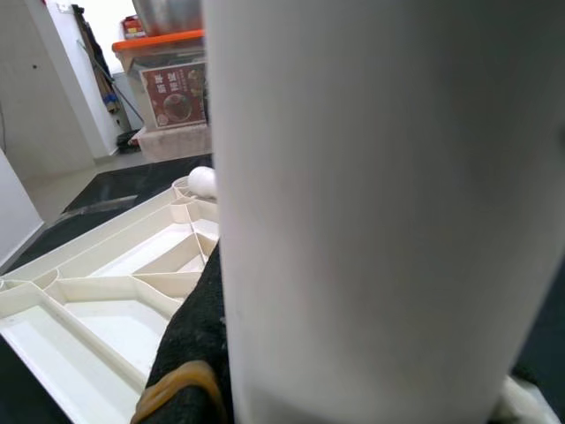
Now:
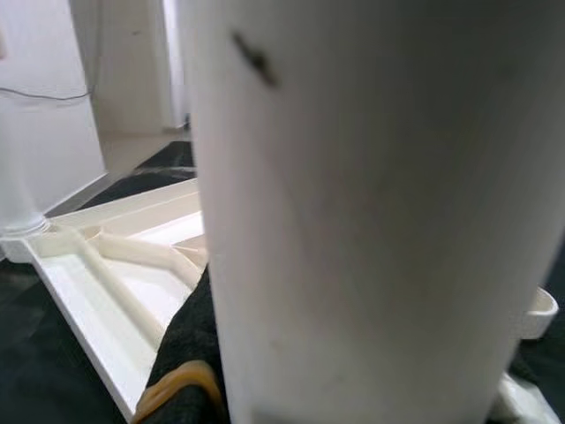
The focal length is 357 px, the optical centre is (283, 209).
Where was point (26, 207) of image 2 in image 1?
out of view
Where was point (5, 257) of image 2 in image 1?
out of view
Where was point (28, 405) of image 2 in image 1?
out of view
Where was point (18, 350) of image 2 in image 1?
out of view
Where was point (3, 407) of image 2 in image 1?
out of view
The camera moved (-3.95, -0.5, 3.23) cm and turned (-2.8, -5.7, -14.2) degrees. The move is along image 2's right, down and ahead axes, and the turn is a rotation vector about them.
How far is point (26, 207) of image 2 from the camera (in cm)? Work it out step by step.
Same point in image 1: out of view, so can't triangulate
Depth ≈ 35.5 cm
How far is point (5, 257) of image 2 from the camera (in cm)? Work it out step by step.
Same point in image 1: out of view, so can't triangulate
Depth ≈ 35.8 cm
